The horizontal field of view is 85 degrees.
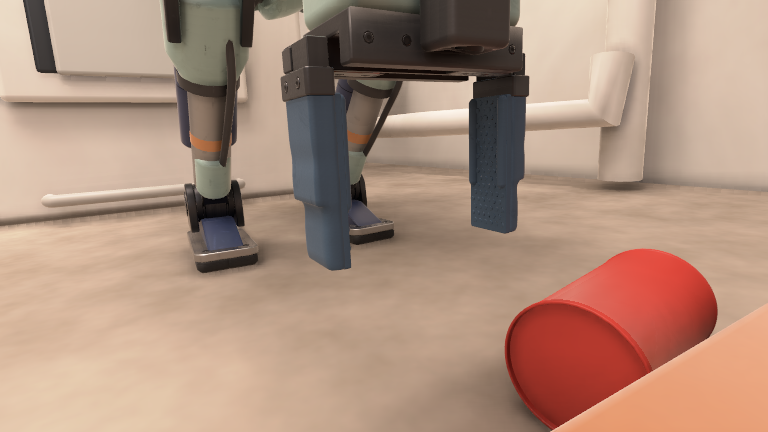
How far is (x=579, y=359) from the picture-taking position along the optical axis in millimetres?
199

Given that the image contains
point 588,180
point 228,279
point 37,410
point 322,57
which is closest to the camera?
point 322,57

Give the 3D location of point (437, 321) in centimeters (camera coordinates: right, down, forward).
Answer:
(4.3, 8.6, 34.1)

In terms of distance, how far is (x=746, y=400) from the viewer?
4.02 inches

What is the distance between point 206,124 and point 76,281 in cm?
23.5

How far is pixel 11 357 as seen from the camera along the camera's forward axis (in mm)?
311

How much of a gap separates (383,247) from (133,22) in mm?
738

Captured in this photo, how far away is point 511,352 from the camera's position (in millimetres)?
227

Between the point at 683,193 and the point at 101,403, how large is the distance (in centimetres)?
105.6

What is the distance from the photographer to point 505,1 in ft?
0.547

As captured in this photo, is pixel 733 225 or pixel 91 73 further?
pixel 91 73

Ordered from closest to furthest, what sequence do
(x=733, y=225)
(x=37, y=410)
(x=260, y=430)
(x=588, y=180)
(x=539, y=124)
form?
(x=260, y=430) → (x=37, y=410) → (x=733, y=225) → (x=539, y=124) → (x=588, y=180)

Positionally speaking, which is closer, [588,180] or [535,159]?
[588,180]

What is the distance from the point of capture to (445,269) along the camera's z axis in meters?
0.470

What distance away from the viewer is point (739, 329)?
13.7 centimetres

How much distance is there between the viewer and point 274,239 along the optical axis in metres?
0.642

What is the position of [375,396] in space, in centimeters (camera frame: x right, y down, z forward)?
(-0.5, 10.6, 24.7)

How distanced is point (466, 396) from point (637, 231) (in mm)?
484

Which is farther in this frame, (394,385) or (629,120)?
(629,120)

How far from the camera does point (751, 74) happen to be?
878 mm

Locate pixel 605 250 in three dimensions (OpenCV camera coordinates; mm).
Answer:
(272, 42, 516)

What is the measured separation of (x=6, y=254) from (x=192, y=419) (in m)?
0.593
